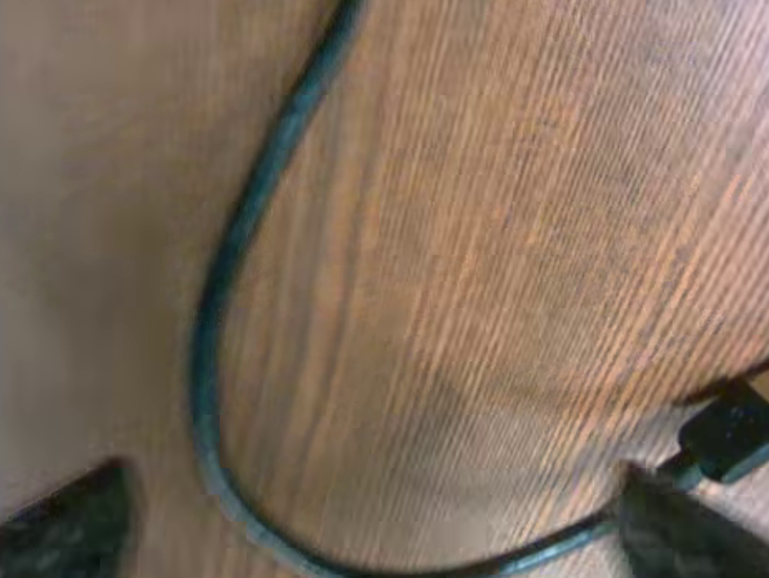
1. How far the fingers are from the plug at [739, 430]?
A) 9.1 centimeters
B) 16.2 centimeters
A
